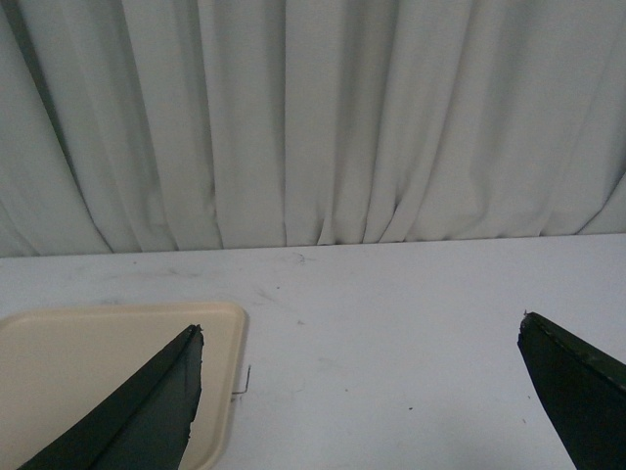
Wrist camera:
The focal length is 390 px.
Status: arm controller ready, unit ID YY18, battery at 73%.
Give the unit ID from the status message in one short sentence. The unit ID is YY18.
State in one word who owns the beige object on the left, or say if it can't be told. Unknown
From this vantage point, how far off is the spot at (99, 372), in inches? ~16.5 inches
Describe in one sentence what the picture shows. A flat beige object with rounded corners lies on a scuffed white surface in front of a pale grey curtain, with two dark gripper fingers at the edges of the view.
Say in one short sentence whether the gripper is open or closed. The gripper is open.
